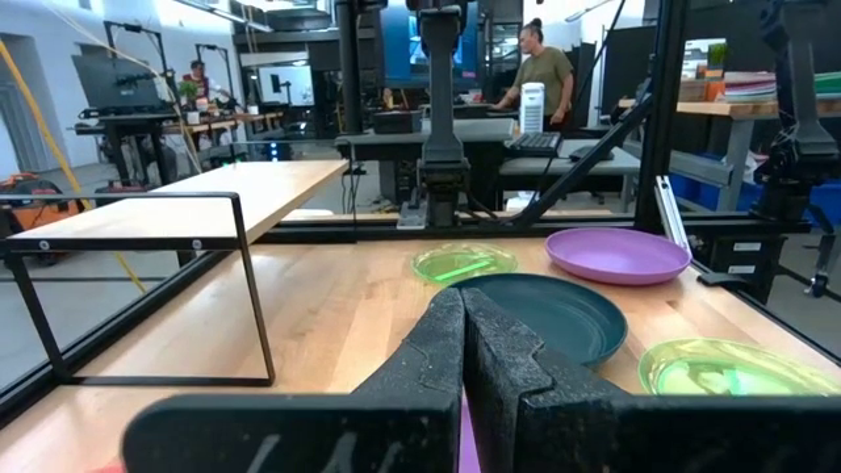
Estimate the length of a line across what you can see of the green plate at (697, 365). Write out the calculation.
Actual size ≈ 15.2 cm
Opposite edges: (639, 367), (808, 367)
Size in pixels = 808 - 639 = 169 px
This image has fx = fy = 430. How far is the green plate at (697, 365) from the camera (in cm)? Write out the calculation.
Depth = focal length * actual size / size in pixels = 430 * 15.2 / 169 = 38.7 cm
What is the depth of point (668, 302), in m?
0.51
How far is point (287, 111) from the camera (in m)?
4.39
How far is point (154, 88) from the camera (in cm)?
353.5
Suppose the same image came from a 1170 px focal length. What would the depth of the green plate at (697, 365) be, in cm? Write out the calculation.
Depth = focal length * actual size / size in pixels = 1170 * 15.2 / 169 = 105.2 cm
